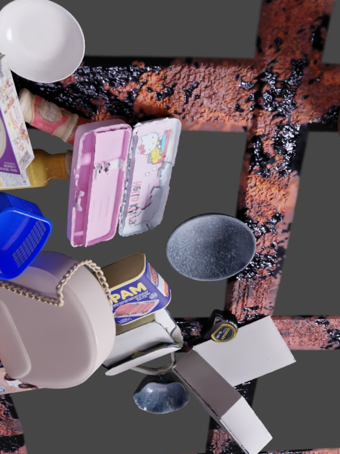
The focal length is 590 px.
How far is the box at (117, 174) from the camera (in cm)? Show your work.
Opposite edges: (110, 119), (110, 239)
True span ≈ 16.6 cm
Apparent span = 239 - 119 = 120 px
Distance = focal length · true span / apparent span = 590 · 16.6 / 120 = 81.6 cm
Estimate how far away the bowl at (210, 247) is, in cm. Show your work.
Opposite edges: (166, 247), (256, 247)
True span ≈ 13.9 cm
Apparent span = 256 - 166 = 90 px
Distance = focal length · true span / apparent span = 590 · 13.9 / 90 = 91.1 cm
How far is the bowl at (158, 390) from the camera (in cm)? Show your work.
Opposite edges: (132, 396), (190, 396)
True span ≈ 11.4 cm
Apparent span = 190 - 132 = 58 px
Distance = focal length · true span / apparent span = 590 · 11.4 / 58 = 116.0 cm
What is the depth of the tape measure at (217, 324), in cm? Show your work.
Opposite edges: (202, 329), (238, 329)
True span ≈ 6.6 cm
Apparent span = 238 - 202 = 36 px
Distance = focal length · true span / apparent span = 590 · 6.6 / 36 = 108.2 cm
